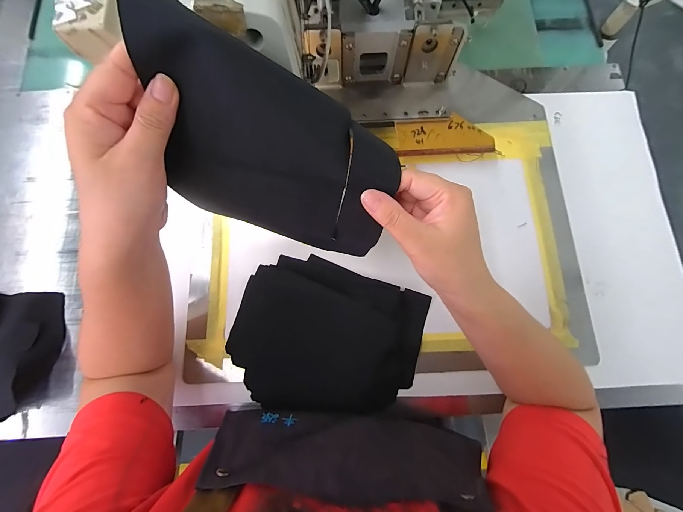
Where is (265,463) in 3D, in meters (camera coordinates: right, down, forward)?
(-0.065, 0.179, 0.251)

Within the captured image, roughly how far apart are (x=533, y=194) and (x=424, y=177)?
315 millimetres

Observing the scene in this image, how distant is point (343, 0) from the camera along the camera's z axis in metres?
0.399

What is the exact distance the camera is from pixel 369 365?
0.379 m

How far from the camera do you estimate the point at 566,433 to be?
0.869 feet

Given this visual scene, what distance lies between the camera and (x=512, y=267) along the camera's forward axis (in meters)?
0.413

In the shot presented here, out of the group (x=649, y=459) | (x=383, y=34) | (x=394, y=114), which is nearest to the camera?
(x=383, y=34)

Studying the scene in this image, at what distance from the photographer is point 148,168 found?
0.179 metres

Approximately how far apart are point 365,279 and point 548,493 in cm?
26.3

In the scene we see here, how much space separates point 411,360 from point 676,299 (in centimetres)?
35.7

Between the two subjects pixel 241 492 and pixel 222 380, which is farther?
pixel 222 380

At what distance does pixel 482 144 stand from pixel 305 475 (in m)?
0.451

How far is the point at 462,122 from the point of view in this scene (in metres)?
0.423

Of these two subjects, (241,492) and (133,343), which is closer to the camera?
(241,492)

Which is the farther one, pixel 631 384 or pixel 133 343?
pixel 631 384

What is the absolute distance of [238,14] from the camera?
0.613ft

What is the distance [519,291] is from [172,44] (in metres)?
0.455

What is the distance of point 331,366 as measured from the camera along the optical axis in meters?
0.384

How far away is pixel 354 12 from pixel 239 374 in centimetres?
50.7

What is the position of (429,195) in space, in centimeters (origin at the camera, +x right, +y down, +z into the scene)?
(6.4, -4.4, 21.1)

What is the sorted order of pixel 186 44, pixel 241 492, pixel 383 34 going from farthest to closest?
pixel 383 34 > pixel 241 492 > pixel 186 44

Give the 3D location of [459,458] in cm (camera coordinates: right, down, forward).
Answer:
(10.8, 18.6, 26.7)

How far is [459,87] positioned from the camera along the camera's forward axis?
502mm
